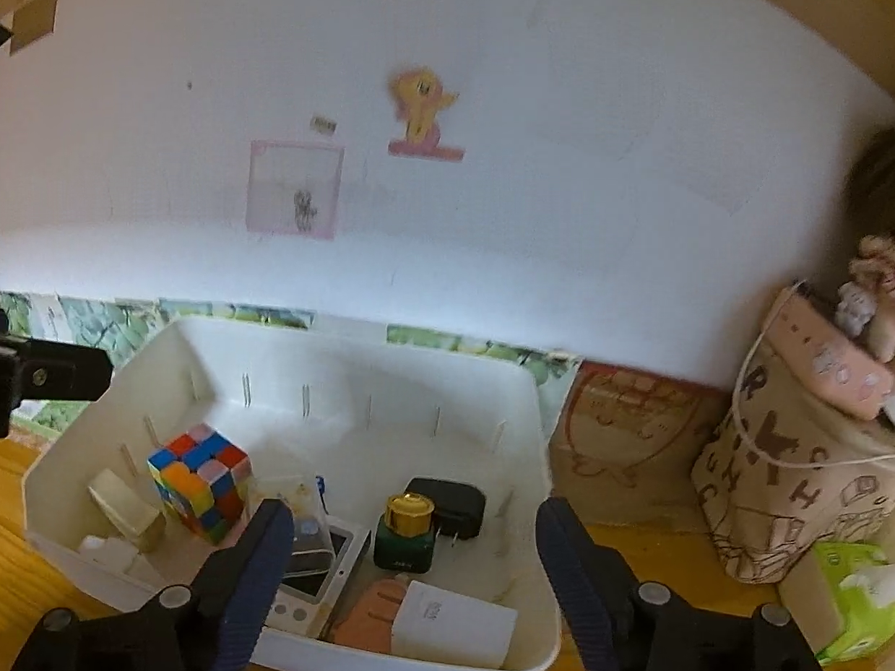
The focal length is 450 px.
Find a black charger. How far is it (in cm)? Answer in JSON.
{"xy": [449, 504], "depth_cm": 30.3}
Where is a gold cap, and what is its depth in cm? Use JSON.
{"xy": [408, 529], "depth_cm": 26.8}
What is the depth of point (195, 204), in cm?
30.1
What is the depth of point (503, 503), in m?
0.327
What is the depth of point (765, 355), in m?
0.283
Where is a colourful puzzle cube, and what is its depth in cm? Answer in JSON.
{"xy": [201, 482], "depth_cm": 25.6}
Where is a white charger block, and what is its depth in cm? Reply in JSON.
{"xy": [457, 623], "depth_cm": 18.6}
